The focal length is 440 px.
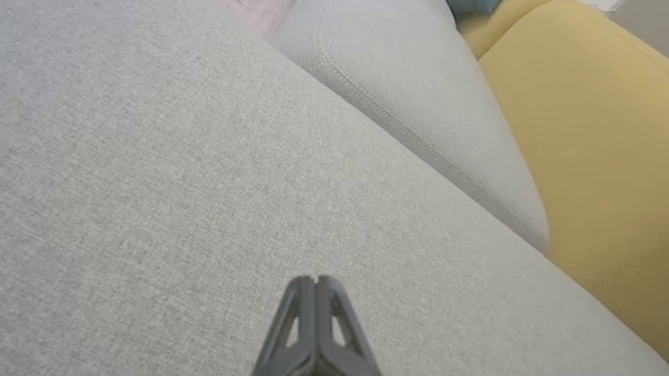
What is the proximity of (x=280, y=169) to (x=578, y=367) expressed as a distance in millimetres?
303

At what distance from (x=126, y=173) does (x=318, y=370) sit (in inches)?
6.65

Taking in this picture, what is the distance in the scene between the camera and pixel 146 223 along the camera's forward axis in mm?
195

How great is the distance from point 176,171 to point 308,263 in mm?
85

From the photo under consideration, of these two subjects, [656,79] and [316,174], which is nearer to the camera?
[316,174]

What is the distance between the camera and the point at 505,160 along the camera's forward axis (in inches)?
31.24

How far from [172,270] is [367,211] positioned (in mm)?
162

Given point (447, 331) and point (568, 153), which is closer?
point (447, 331)

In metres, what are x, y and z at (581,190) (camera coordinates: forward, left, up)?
(0.873, -0.474, -0.007)

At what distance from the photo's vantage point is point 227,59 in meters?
0.349

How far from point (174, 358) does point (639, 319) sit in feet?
2.786

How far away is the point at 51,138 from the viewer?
7.71 inches

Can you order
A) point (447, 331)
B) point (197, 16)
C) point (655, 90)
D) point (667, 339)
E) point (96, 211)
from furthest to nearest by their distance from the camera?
1. point (655, 90)
2. point (667, 339)
3. point (197, 16)
4. point (447, 331)
5. point (96, 211)

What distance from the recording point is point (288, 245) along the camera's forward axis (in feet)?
0.794

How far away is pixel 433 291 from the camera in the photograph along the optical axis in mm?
299

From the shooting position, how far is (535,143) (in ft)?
3.554

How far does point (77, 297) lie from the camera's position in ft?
0.511

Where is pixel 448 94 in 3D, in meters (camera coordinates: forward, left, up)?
(0.782, -0.191, 0.155)

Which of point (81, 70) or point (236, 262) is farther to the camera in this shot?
point (81, 70)

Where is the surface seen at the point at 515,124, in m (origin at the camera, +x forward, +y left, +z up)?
(1.205, -0.470, 0.161)

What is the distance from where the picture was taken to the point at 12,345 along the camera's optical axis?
0.438 ft

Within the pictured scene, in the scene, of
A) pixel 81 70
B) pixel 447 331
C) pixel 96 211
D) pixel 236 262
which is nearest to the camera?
pixel 96 211

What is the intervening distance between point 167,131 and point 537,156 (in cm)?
97.5
